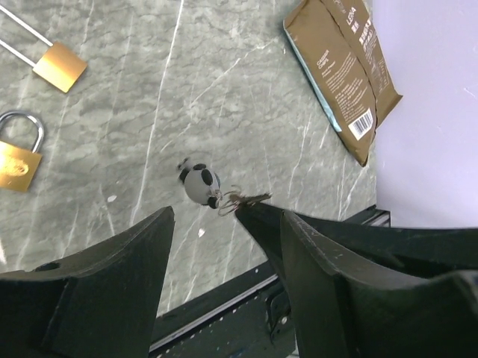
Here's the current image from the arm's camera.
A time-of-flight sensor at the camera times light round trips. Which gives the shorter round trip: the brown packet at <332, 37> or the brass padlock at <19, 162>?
The brass padlock.
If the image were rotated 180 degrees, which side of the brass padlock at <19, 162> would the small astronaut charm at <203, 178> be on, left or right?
Left.
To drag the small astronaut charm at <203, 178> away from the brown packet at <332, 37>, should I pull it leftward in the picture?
Yes.
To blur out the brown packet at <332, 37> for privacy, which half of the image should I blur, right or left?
Right.
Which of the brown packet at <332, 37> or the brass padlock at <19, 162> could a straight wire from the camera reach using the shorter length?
The brass padlock.
